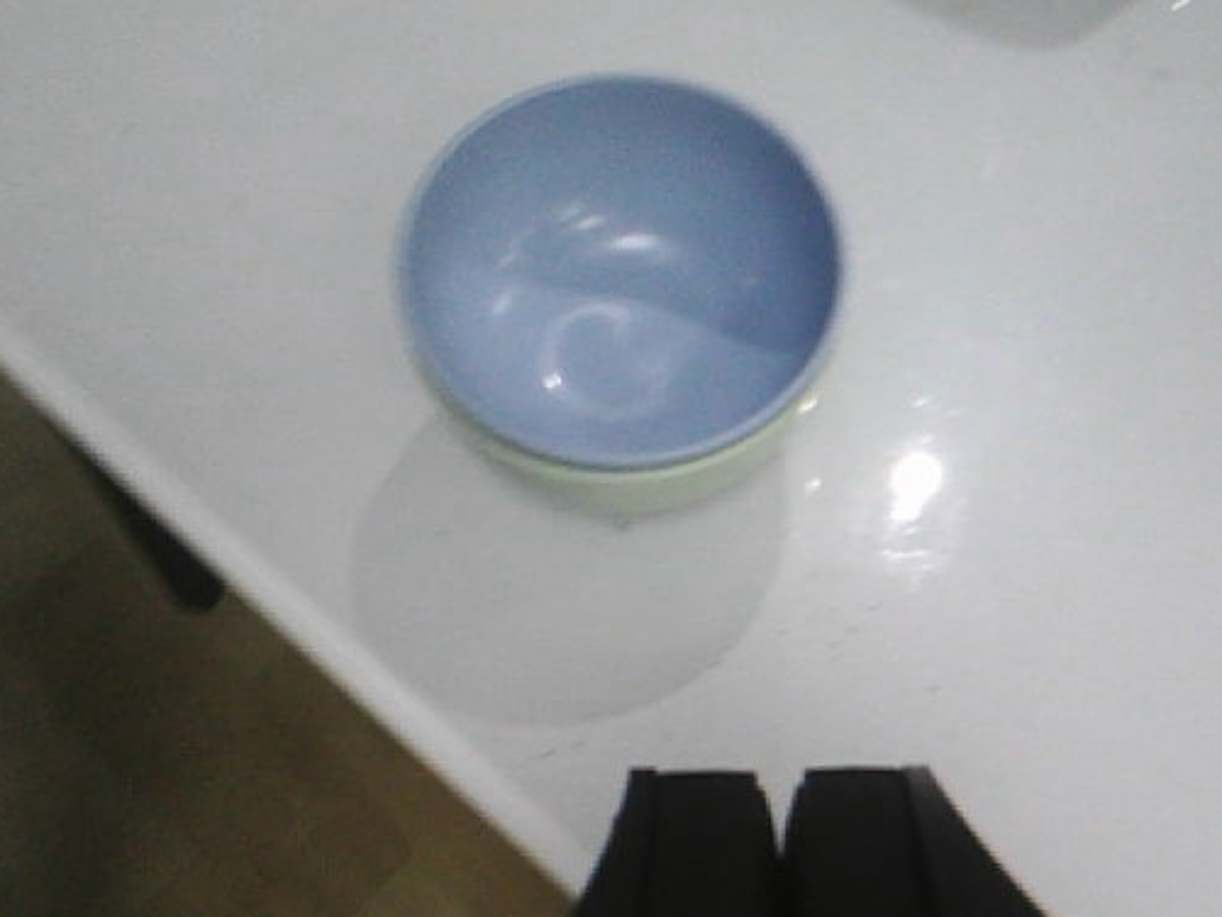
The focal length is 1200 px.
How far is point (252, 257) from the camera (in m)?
0.45
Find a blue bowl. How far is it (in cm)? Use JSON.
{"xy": [623, 267], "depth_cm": 42.4}
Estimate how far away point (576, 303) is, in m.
0.42
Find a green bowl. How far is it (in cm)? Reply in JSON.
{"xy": [628, 486], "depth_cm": 35.3}
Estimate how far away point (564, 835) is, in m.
0.35
